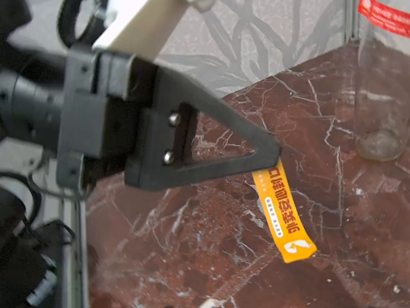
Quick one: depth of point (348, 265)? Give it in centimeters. Approximately 27.4 cm.
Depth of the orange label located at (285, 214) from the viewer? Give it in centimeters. Roughly 17.0 cm from the viewpoint.
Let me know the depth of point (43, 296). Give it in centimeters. The depth is 37.1 cm.
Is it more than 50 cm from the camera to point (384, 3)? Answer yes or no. No
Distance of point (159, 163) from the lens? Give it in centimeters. Close to 16.8 cm.
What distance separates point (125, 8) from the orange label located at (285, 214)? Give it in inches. Close to 5.6 in.
